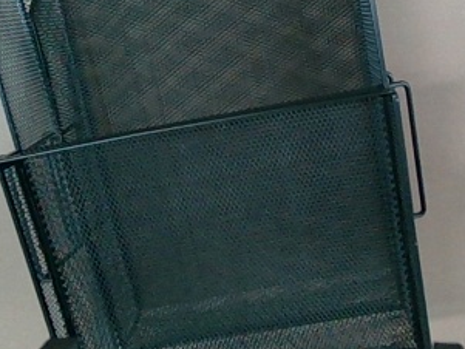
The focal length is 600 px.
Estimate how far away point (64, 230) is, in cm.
42.8
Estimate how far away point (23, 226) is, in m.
0.384
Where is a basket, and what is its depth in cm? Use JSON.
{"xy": [206, 176], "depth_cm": 52.0}
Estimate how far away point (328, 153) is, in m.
0.518
